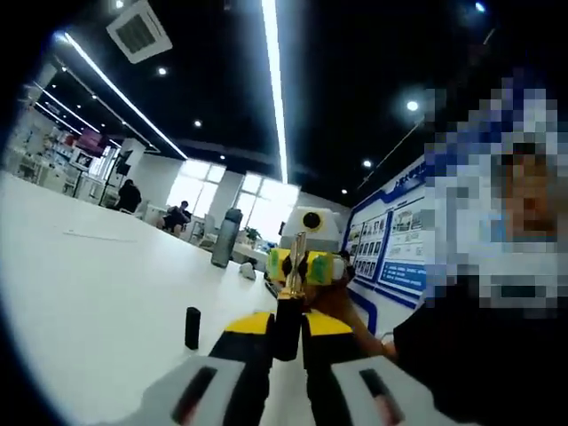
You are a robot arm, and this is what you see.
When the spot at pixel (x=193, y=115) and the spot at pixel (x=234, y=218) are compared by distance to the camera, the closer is the spot at pixel (x=234, y=218).
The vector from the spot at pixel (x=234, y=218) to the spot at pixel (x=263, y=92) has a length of 2.40m.
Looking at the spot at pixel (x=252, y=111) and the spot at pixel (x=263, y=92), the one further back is the spot at pixel (x=252, y=111).
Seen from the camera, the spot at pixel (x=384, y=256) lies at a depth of 2.27m.
